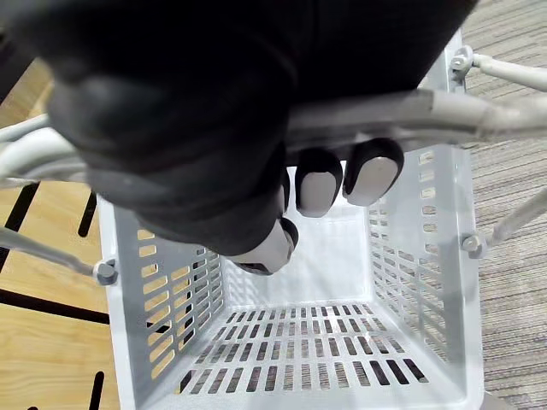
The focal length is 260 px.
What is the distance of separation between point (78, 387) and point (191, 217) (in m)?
0.578

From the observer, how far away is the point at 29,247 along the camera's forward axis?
0.197 m

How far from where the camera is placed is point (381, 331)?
0.276 m

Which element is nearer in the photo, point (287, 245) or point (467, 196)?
point (287, 245)

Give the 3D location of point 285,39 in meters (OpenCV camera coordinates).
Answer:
(0.004, -0.033, 0.048)

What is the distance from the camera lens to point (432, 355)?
0.215 meters

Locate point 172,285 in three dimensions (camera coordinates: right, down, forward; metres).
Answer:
(-0.094, 0.070, 0.257)

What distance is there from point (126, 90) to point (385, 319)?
0.339 m

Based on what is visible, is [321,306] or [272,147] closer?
[272,147]

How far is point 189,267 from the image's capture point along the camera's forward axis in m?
0.292

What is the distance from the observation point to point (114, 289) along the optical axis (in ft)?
0.637

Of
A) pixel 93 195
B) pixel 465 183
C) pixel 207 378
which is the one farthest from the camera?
pixel 93 195

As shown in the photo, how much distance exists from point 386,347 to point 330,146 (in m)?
0.244

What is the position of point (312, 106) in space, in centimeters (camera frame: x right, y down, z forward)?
(1.2, -2.9, 7.0)

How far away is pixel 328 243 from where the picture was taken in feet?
1.235

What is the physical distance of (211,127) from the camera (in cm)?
4.8

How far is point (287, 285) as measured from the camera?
0.379 metres

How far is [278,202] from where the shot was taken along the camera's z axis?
0.253 ft

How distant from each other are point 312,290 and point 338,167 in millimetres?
316

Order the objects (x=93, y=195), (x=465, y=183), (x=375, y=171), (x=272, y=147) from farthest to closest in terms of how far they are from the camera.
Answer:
(x=93, y=195) > (x=465, y=183) > (x=375, y=171) > (x=272, y=147)

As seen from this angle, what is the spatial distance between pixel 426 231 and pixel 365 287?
17.7 centimetres

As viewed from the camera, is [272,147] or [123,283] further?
[123,283]

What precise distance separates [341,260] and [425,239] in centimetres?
16.7
